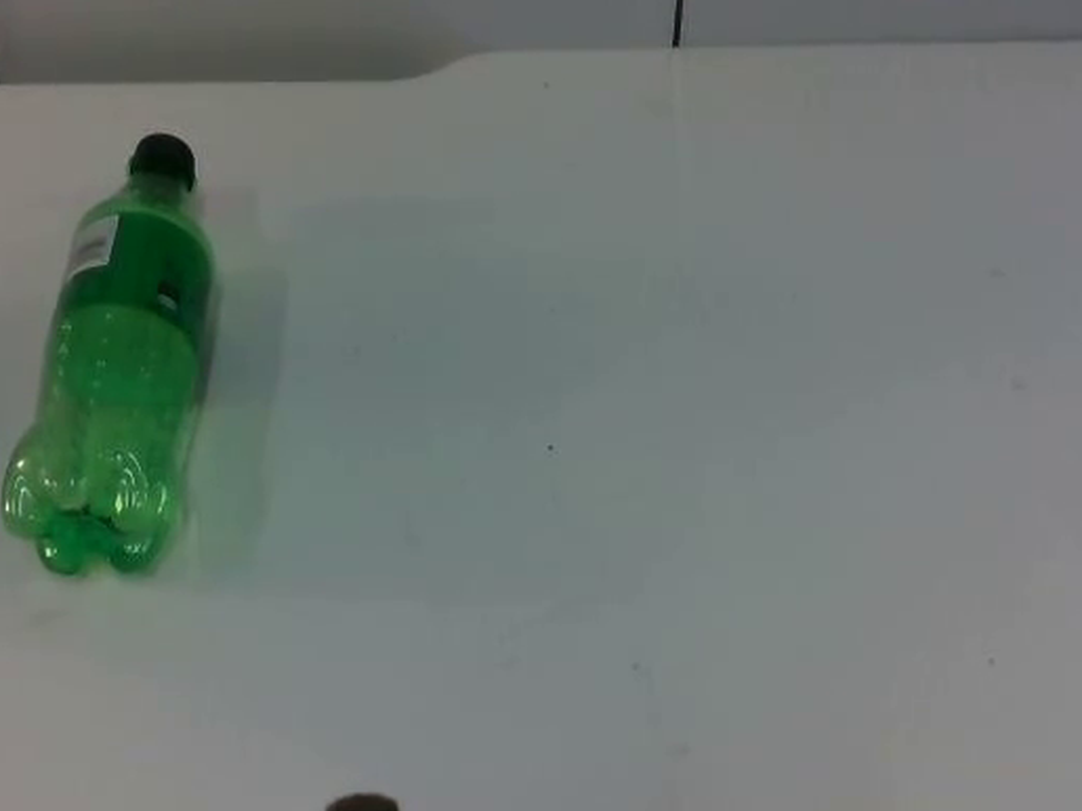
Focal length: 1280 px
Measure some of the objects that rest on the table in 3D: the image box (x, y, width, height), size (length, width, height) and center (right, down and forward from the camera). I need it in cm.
green plastic bottle: [2, 134, 210, 440], [23.0, 5.9, 6.3], [-16.4, -3.1, 53.4] cm

